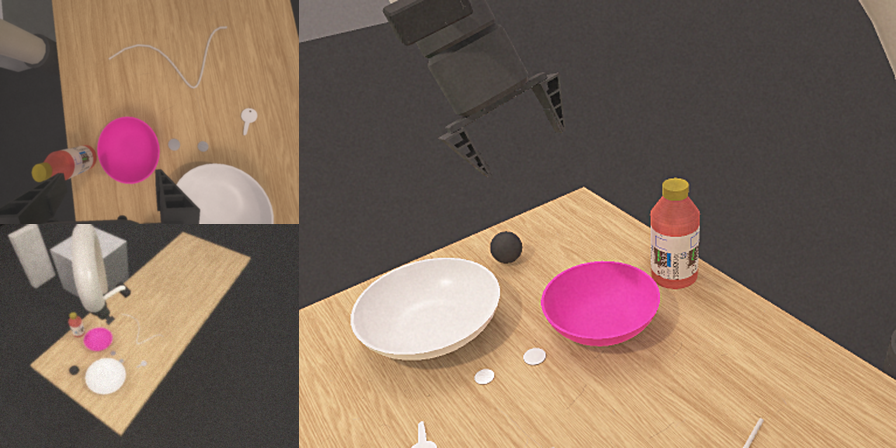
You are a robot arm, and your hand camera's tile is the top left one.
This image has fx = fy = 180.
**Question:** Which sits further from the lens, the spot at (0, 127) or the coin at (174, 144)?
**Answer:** It's the spot at (0, 127).

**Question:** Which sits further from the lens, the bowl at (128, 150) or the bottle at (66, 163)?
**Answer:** It's the bowl.

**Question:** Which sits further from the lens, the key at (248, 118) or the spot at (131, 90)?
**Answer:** It's the spot at (131, 90).

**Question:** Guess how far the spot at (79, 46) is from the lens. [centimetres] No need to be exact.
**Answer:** Around 45 centimetres.

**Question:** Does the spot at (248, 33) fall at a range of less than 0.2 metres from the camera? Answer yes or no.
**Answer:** no

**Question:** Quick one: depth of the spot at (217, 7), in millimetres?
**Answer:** Its depth is about 368 millimetres.

